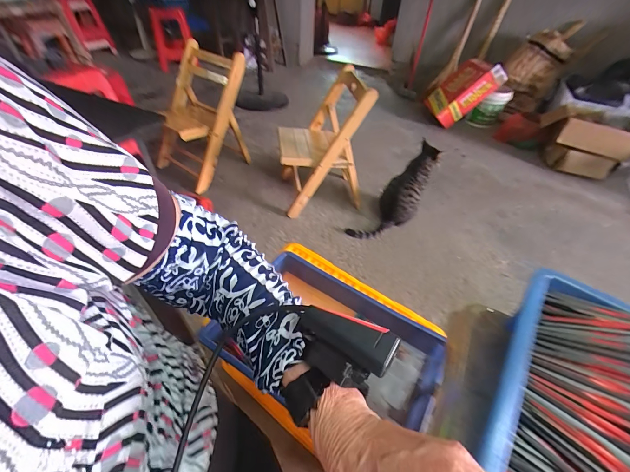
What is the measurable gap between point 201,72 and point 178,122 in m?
0.269

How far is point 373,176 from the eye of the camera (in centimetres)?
152.4

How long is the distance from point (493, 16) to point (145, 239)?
2.727 metres

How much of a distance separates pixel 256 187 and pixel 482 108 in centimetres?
157.1

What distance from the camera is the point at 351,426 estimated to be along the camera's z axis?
0.583 feet

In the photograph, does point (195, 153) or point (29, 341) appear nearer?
point (29, 341)

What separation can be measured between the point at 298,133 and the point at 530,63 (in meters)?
1.746

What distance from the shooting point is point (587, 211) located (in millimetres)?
1398

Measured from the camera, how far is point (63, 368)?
13.9 cm

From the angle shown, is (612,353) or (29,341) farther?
(612,353)

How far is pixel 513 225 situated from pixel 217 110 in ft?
5.106

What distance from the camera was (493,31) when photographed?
6.259 ft

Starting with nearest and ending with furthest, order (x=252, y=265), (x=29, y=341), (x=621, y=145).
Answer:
1. (x=29, y=341)
2. (x=252, y=265)
3. (x=621, y=145)

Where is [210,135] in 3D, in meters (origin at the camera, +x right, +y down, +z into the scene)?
(-0.472, -0.451, 1.272)

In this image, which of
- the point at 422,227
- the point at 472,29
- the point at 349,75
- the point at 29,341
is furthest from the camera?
the point at 472,29

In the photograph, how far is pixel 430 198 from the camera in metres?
1.394

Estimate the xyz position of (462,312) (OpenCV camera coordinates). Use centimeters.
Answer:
(20.5, 10.6, 39.3)

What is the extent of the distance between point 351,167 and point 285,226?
385 mm

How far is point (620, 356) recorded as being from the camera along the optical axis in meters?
0.254

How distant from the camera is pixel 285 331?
225 mm

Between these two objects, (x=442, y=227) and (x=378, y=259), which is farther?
(x=442, y=227)

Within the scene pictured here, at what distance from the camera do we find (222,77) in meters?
1.304

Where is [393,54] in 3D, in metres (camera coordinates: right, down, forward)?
(0.633, -1.470, 2.282)
